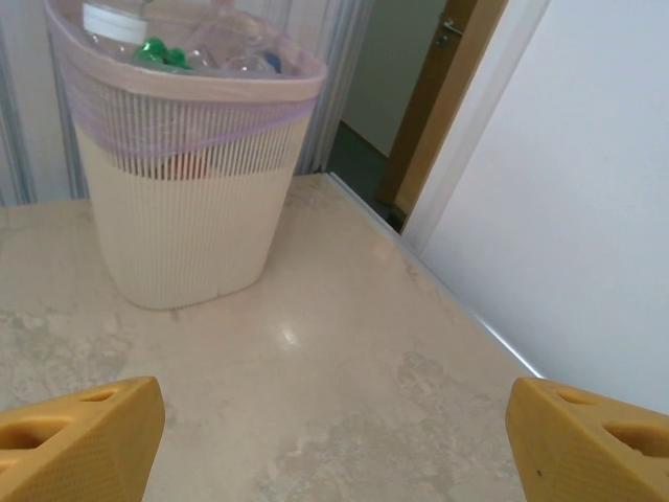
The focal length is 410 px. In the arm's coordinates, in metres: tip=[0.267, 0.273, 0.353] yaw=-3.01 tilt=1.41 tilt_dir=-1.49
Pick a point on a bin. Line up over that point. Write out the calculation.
Bin: at (189, 156)
Where the gripper would land: below the image
Error right in the image ~ -0.111 m
Error up in the image ~ 0.298 m
Image right, in the arm's axes = (cos(yaw), sin(yaw)) = (cos(-3.01), sin(-3.01)) = (-0.991, -0.131)
Image up, in the arm's axes = (-sin(yaw), cos(yaw)) = (0.131, -0.991)
Move = error right * image right + error up * image up = -0.111 * (-0.991, -0.131) + 0.298 * (0.131, -0.991) = (0.149, -0.281) m
Goal = tip + move = (0.267, 0.273) + (0.149, -0.281) = (0.416, -0.008) m
Length of the move = sqrt(0.149**2 + (-0.281)**2) = 0.318 m
Lined up already (within 0.02 m)? 0.318 >= 0.02, so no
